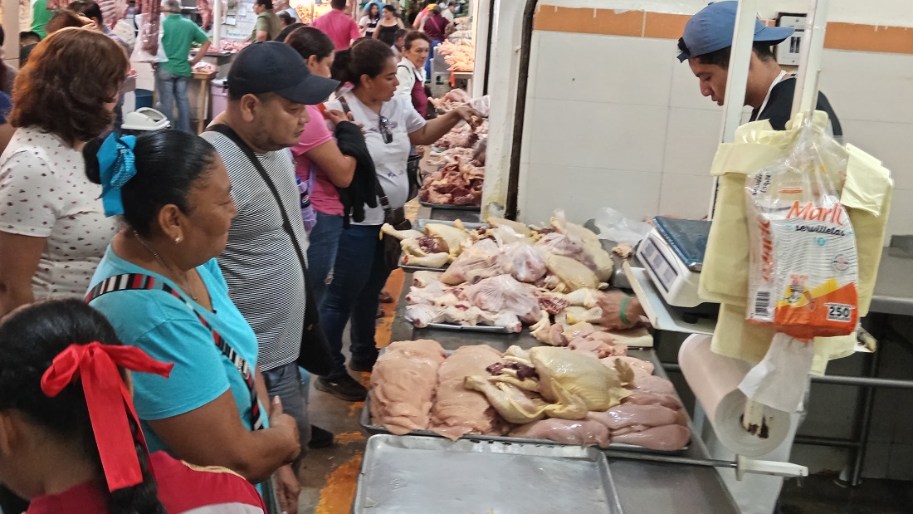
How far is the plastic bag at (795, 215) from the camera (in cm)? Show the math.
Opposite edges: (808, 118), (809, 339)
Actual size ≈ 30.2 cm
Apparent size = √((809 − 808)² + (339 − 118)²) = 221 px
Focal length ≈ 940 px
Depth = focal length × actual size ÷ apparent size = 940 × 30.2 ÷ 221 = 128.5 cm
